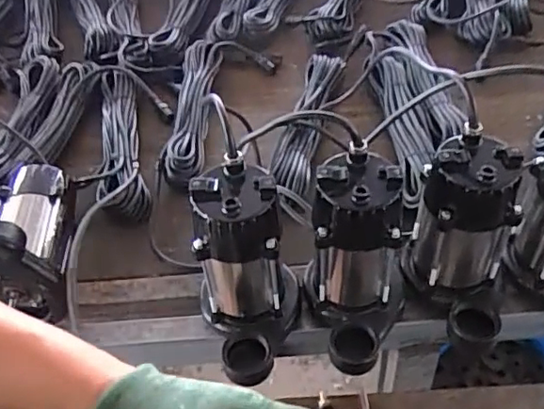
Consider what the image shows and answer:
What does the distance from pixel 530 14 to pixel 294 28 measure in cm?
44.3

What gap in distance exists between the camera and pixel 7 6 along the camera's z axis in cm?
115.8

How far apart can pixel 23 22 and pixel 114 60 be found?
0.27 m

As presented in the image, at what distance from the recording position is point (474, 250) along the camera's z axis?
0.63m

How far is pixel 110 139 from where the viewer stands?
2.883 ft

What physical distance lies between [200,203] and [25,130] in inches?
18.13

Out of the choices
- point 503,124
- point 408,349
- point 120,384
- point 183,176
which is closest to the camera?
point 120,384

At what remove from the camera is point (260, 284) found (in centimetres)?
75.9

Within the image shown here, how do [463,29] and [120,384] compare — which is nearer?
[120,384]

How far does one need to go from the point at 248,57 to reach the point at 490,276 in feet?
1.92

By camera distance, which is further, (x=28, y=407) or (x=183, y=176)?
(x=183, y=176)

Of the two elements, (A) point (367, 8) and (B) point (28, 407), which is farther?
(A) point (367, 8)

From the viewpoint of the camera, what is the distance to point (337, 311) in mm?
667

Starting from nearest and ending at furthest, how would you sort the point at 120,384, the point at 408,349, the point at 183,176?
the point at 120,384 → the point at 408,349 → the point at 183,176

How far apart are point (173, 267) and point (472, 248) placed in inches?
14.60

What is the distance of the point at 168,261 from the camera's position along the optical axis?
2.490 ft

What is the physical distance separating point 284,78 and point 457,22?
0.33 meters

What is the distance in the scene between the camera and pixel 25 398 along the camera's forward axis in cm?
34.3

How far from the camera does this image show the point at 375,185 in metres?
0.57

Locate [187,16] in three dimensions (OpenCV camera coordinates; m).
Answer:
(-0.162, -0.360, 1.102)

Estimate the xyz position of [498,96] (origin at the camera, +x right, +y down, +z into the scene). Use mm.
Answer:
(384, -183, 975)

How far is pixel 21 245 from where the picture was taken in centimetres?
61.8

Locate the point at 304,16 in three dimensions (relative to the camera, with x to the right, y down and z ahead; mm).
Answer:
(61, -353, 1081)
